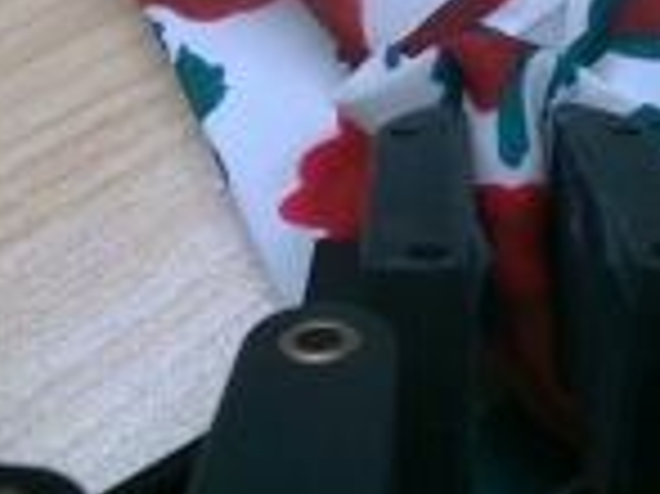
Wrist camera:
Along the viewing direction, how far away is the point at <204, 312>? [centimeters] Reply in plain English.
Along the camera's viewing axis, the point at <204, 312> is 12.3 cm out.
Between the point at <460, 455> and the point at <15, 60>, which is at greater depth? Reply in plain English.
Between the point at <15, 60> and the point at <460, 455>, the one that lies farther from the camera is the point at <15, 60>.
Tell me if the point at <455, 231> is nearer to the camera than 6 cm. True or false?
false
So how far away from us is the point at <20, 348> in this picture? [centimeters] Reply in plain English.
The camera sees the point at <20, 348> at a depth of 12.7 cm.
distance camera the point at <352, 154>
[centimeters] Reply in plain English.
The distance from the camera to the point at <352, 154> is 10.7 cm.
